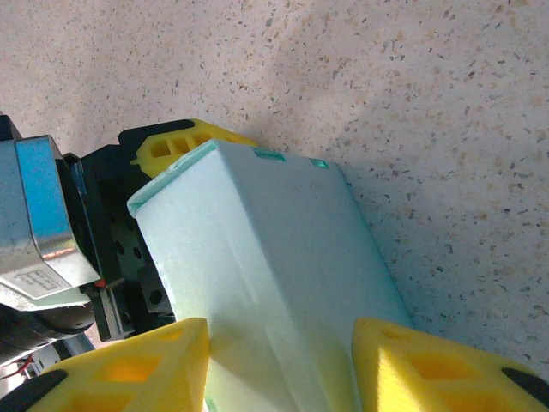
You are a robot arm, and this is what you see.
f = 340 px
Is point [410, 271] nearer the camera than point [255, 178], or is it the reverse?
Point [255, 178].
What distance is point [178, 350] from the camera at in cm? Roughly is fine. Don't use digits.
Seven centimetres.
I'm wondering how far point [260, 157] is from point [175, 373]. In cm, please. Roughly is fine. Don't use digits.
Seven centimetres.
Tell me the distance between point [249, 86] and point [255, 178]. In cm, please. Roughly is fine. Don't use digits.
Twelve centimetres.
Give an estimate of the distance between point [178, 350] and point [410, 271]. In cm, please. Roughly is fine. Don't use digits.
Twelve centimetres.
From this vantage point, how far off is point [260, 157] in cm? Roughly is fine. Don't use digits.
Eleven centimetres.
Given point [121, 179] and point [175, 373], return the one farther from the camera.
Point [121, 179].
